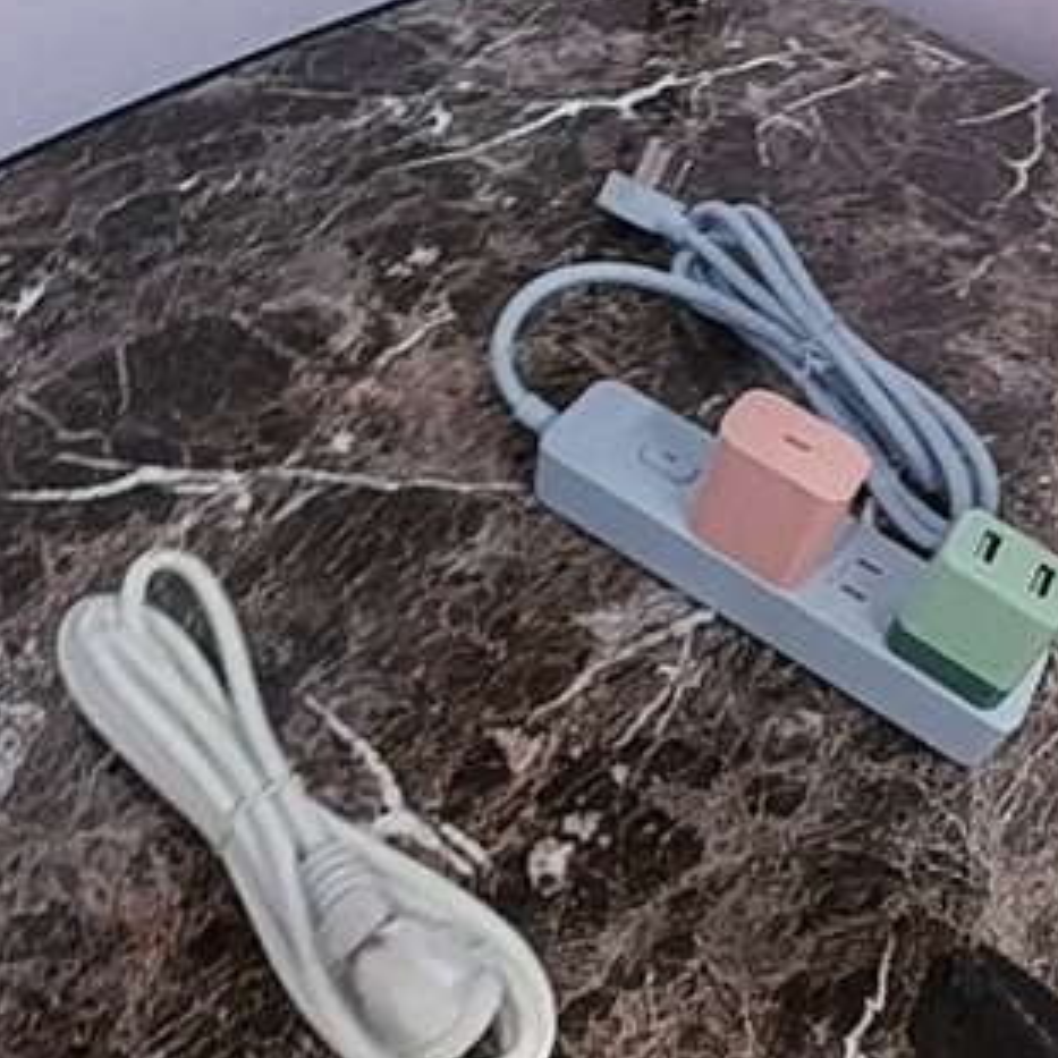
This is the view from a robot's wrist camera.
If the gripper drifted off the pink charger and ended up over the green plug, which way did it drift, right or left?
Right

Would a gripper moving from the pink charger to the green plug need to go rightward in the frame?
Yes

